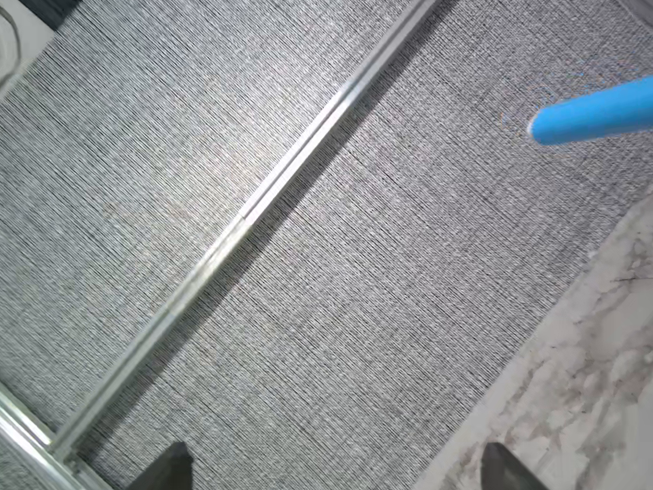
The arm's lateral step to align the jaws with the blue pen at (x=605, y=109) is 10 cm right.
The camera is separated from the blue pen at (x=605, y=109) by 12 cm.
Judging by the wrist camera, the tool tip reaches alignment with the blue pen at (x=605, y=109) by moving up.
